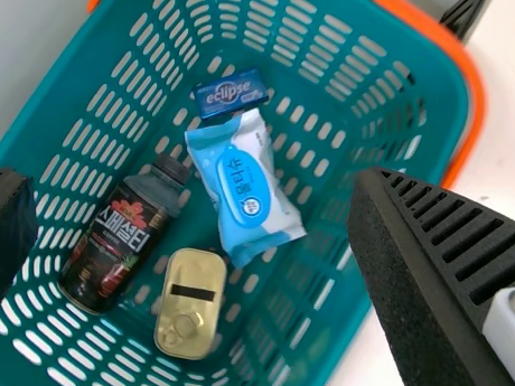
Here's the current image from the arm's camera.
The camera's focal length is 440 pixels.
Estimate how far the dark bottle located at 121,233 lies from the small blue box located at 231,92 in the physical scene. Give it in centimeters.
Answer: I get 18.4 centimeters.
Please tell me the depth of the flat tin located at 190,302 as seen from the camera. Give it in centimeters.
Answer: It's about 41.5 centimeters away.
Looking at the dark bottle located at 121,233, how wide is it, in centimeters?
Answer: That'd be about 5.9 centimeters.
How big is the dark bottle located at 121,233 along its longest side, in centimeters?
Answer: My estimate is 16.1 centimeters.
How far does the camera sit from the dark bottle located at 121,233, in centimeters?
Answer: 40.6 centimeters or so.
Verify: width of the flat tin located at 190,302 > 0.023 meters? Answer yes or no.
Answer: Yes
